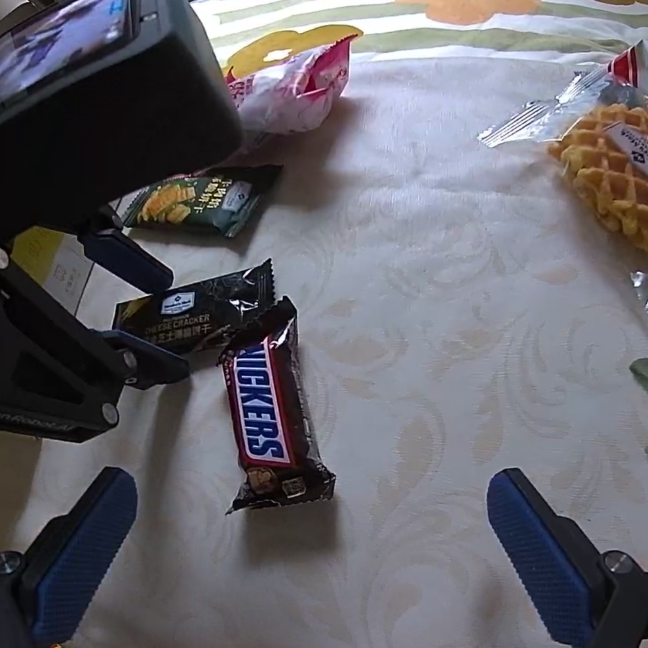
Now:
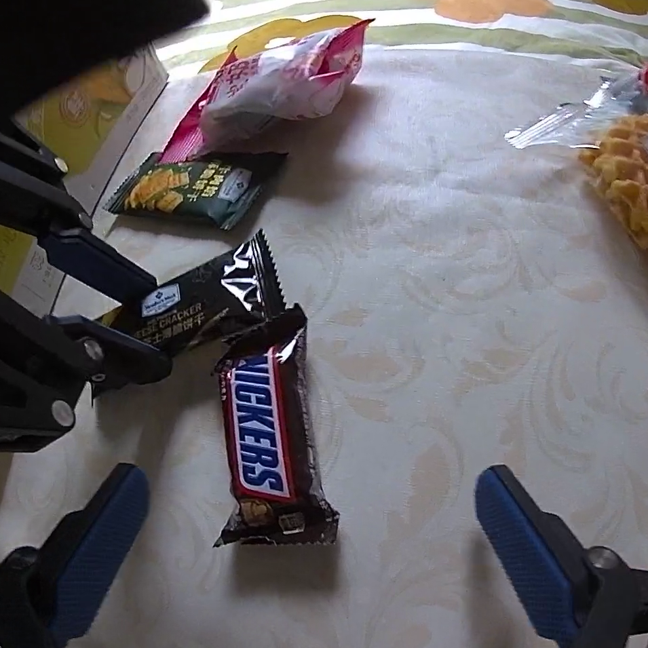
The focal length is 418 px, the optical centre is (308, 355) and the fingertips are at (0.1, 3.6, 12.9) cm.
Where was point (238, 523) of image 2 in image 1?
[247, 491]
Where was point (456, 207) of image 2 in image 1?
[435, 205]
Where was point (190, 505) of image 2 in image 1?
[202, 481]
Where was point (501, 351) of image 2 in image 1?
[476, 332]
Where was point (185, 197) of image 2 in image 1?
[192, 209]
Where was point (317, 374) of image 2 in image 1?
[311, 359]
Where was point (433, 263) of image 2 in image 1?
[415, 257]
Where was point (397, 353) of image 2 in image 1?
[382, 338]
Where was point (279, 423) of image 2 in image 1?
[277, 399]
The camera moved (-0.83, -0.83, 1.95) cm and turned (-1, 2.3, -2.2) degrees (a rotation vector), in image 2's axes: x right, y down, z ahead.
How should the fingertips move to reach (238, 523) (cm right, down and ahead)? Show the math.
In image 1: (247, 491)
Lens distortion: too large to triangulate
Depth by eye ≈ 12.8 cm
Right of the camera ≈ -2.3 cm
Down from the camera ≈ 5.5 cm
Offset = (right, down, depth) − fingertips = (-2.3, 5.5, 12.8) − (0.1, 3.6, 12.9) = (-2.4, 1.9, -0.1) cm
If I closed now, would that point be between the fingertips? maybe
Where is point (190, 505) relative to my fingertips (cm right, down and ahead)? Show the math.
In image 1: (202, 481)
Lens distortion: too large to triangulate
Depth by eye ≈ 14.6 cm
Right of the camera ≈ -4.5 cm
Down from the camera ≈ 5.7 cm
Offset = (right, down, depth) − fingertips = (-4.5, 5.7, 14.6) − (0.1, 3.6, 12.9) = (-4.6, 2.1, 1.7) cm
If I closed now, would that point be between the fingertips? no
